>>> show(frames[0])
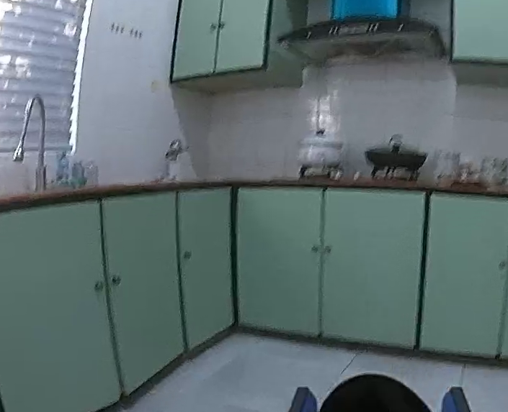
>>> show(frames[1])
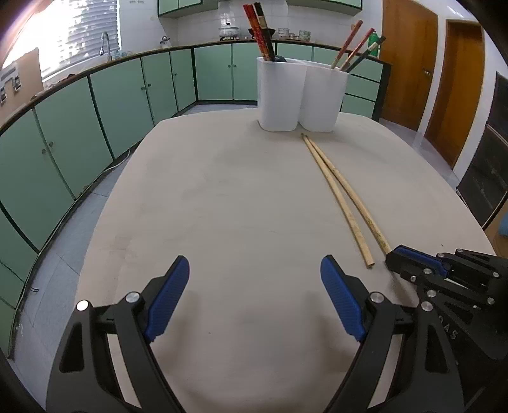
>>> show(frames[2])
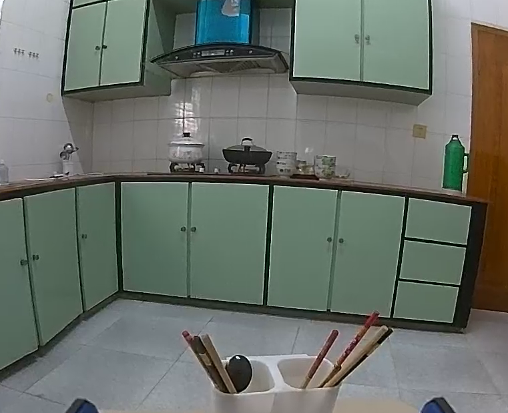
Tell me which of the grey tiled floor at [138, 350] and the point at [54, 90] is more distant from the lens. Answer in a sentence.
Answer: The point at [54, 90] is farther.
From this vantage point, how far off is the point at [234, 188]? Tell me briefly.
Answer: Roughly 2.26 m from the viewpoint.
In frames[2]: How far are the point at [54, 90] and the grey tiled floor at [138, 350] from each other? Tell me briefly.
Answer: Approximately 1.82 m.
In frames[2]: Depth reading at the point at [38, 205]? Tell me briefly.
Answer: Looks like 1.65 m.
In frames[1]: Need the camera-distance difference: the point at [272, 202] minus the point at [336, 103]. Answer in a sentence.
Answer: That's about -0.08 m.
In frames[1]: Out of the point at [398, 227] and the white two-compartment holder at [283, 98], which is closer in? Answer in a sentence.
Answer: The point at [398, 227] is closer.
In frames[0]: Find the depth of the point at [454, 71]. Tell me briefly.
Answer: 1.87 m.
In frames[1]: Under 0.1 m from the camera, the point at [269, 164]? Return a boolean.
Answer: false
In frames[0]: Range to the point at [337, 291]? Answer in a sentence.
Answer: It's about 1.95 m away.
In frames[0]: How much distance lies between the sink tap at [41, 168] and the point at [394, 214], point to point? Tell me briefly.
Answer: Best guess: 1.48 m.
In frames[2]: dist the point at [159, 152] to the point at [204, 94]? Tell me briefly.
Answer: Estimated: 0.53 m.
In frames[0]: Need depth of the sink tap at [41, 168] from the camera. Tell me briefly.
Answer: Estimated at 1.66 m.
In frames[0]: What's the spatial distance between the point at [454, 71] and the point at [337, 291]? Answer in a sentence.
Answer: The distance is about 1.18 m.
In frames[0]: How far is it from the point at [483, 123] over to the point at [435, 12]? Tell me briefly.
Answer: Estimated: 0.70 m.
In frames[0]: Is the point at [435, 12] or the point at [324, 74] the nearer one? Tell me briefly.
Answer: Closer: the point at [435, 12]
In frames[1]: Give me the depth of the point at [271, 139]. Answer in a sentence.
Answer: I'd say 0.29 m.
